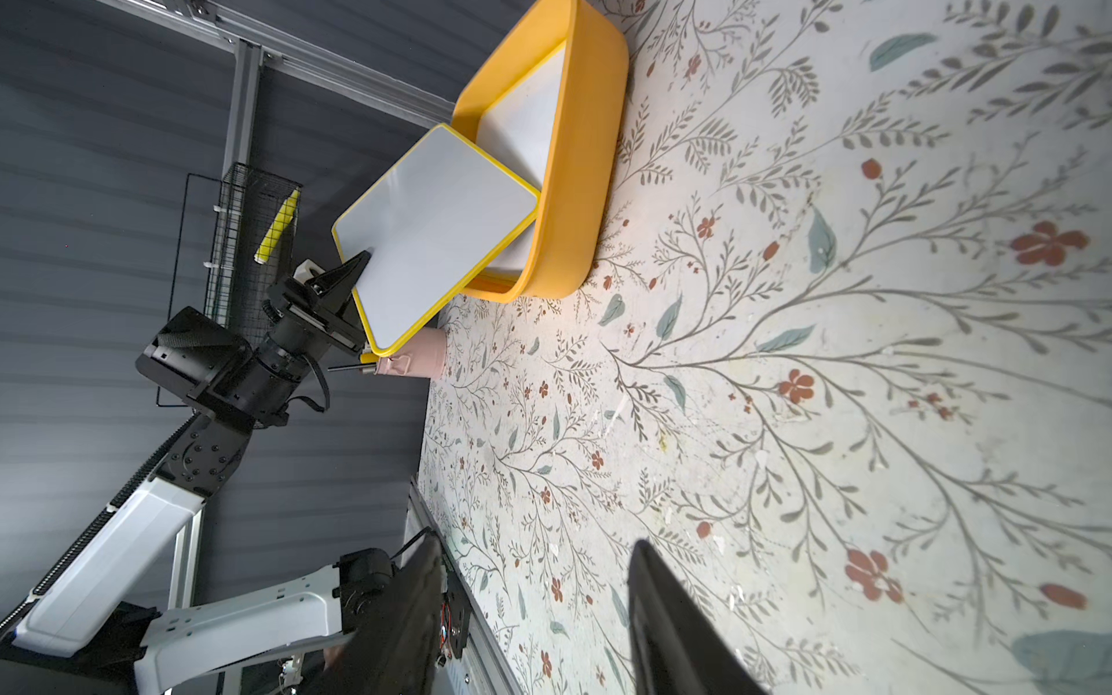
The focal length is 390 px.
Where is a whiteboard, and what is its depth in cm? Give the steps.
Position in the image: (446, 208)
Opposite edges: (355, 296), (495, 162)
Span in the image = √((495 - 355)² + (296 - 162)²) = 194 px
Real span ≈ 20.2 cm
Distance from the camera = focal length · real span / span in the image = 390 · 20.2 / 194 = 40.6 cm
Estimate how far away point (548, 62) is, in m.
0.385
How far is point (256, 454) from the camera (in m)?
0.723
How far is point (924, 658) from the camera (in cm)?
14.4
